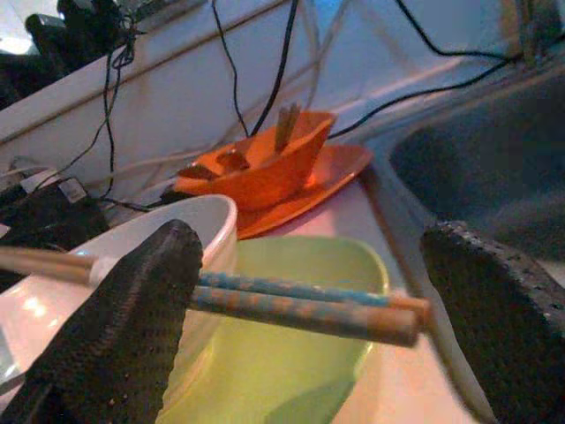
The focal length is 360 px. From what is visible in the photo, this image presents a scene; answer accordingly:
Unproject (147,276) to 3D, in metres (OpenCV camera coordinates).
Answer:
(-0.027, 0.013, 0.072)

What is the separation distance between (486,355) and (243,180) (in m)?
0.261

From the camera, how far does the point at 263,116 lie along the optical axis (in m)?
0.457

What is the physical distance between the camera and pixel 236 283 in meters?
0.102

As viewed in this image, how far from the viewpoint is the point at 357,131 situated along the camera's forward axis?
48.8cm

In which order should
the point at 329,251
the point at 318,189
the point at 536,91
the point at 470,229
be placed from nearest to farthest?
the point at 470,229 → the point at 329,251 → the point at 318,189 → the point at 536,91

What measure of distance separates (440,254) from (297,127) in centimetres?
35.4

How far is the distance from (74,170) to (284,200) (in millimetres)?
416

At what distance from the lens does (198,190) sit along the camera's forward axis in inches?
12.76

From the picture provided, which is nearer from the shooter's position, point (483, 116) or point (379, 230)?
point (379, 230)

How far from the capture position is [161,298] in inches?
3.00

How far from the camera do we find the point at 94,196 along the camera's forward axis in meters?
0.589

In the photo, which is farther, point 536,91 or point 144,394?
point 536,91

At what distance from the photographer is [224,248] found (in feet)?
0.472

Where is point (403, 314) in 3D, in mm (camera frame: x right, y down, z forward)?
(28, 25, 85)

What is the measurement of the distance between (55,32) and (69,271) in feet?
1.929

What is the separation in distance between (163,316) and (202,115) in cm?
48.0

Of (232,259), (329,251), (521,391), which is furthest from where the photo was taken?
(329,251)

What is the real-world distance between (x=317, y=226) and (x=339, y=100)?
0.282 metres

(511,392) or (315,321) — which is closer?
(511,392)

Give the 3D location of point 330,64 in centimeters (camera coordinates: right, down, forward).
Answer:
(6.4, -20.0, 48.5)

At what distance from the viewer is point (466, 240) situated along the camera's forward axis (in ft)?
0.259

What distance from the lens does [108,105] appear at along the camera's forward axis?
528mm
